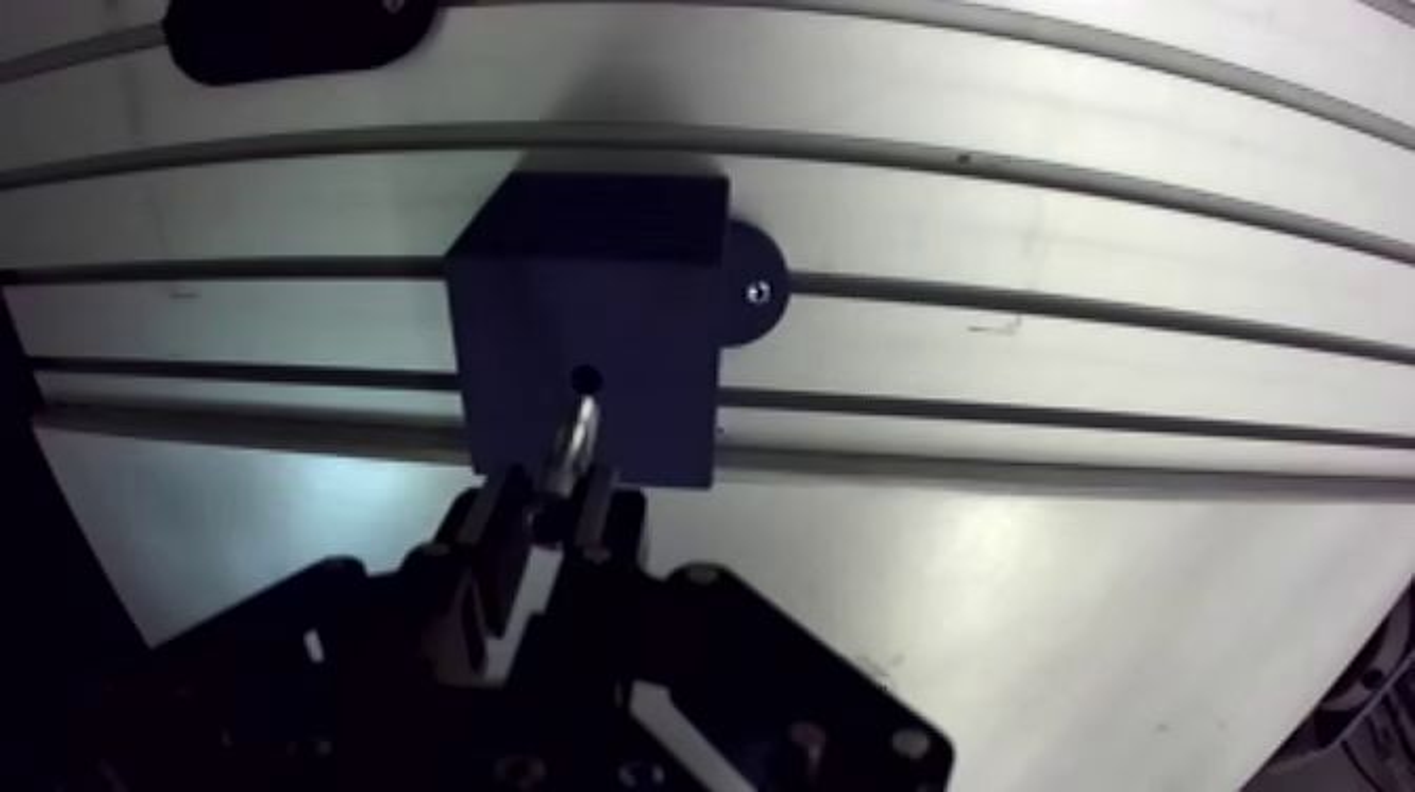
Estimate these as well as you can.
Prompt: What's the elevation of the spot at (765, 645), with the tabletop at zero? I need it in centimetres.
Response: 18.3

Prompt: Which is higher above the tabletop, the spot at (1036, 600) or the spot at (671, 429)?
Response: spot at (671, 429)

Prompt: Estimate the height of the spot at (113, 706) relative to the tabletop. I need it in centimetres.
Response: 21.3

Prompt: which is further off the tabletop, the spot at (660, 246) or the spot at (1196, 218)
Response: spot at (660, 246)

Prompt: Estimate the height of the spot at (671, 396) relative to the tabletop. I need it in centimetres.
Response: 6.8

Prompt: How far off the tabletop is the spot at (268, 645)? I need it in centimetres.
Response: 19.3

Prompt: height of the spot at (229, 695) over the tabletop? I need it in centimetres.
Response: 20.3

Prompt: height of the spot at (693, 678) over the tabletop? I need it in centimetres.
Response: 18.0

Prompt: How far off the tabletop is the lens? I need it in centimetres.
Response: 25.9

